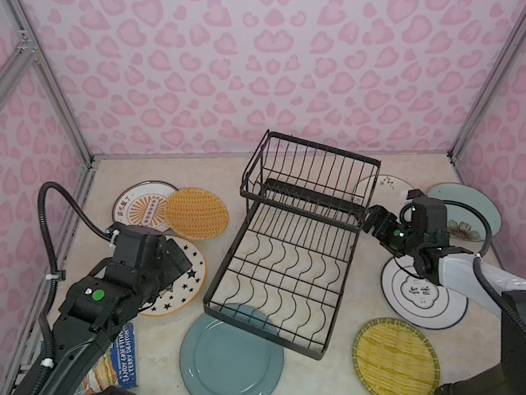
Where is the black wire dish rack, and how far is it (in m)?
(283, 279), 0.933 m
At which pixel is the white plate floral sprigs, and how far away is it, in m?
(388, 192), 0.889 m
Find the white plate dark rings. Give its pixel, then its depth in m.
(424, 303), 0.914 m
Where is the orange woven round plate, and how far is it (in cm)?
(194, 213), 106.5 cm
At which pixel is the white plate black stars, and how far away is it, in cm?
(189, 287), 93.5 cm
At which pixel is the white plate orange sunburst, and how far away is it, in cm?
(144, 204), 110.5 cm
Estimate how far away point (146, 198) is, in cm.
111.6
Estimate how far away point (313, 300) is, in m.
0.90
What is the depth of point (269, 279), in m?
0.94
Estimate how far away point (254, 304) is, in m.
0.91
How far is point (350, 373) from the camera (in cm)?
82.0
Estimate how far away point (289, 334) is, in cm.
85.3
